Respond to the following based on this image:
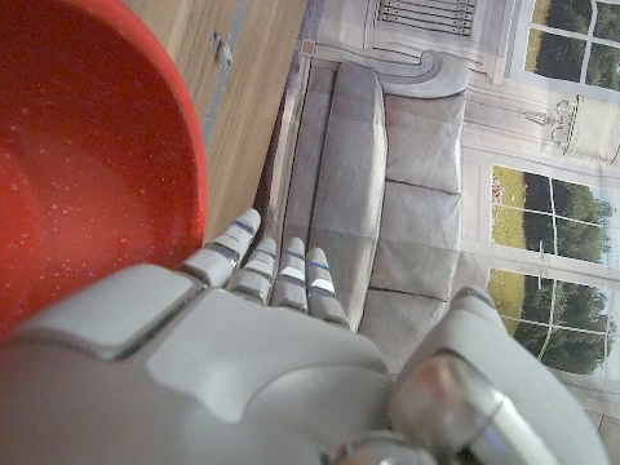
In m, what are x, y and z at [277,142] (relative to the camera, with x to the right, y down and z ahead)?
(-0.057, -0.150, 0.532)

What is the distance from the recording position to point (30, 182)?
11.9 centimetres

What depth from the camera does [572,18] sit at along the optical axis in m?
0.548

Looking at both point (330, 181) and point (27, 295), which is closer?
point (27, 295)

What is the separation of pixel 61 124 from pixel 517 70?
71.7cm

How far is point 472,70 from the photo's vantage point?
21.54 inches

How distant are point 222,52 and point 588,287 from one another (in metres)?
0.681

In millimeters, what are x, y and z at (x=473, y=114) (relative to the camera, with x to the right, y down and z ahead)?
(326, -217, 547)

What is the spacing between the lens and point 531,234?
50.2 cm

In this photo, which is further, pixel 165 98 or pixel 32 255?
pixel 32 255

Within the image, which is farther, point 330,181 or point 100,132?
point 330,181

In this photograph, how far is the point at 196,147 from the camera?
0.418 feet

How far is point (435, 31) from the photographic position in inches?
21.78

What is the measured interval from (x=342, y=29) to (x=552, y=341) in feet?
2.197

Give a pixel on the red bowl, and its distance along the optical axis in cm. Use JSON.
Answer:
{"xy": [43, 168], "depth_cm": 11.9}

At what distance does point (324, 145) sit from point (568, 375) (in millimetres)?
600

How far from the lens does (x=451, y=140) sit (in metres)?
0.542

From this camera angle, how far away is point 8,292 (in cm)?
12.3
